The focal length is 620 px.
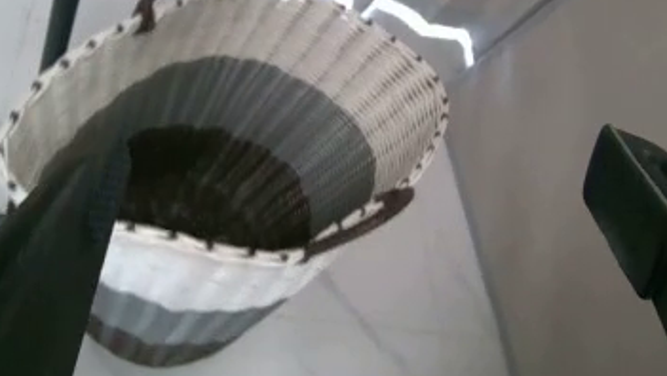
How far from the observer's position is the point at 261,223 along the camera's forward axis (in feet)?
3.42

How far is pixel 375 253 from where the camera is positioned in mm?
1217

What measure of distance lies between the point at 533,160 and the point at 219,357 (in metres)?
0.76

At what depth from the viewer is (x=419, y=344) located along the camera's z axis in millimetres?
1162

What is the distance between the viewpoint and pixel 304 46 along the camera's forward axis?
0.83m

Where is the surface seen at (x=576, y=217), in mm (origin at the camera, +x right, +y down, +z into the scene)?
(460, 54, 1192)

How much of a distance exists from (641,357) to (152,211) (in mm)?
835

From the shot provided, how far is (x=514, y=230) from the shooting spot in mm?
1303

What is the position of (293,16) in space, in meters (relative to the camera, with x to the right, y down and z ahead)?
(-0.052, -0.221, 0.781)

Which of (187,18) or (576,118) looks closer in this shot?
(187,18)

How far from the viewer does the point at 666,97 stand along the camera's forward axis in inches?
43.26

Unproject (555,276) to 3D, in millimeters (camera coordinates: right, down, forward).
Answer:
(423, 167, 1203)

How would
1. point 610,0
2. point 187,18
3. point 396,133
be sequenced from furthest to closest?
point 610,0
point 396,133
point 187,18

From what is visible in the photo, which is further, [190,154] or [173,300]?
[190,154]

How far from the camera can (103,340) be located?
855 millimetres

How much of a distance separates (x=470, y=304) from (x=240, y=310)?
730 mm

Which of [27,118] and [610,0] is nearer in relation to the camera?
[27,118]

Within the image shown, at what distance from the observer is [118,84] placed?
69.1 centimetres

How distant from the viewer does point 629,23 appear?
118.9cm

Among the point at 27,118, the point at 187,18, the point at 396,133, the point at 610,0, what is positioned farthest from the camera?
the point at 610,0

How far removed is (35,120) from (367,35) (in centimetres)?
43.3

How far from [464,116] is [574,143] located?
31.7cm

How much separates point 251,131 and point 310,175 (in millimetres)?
116
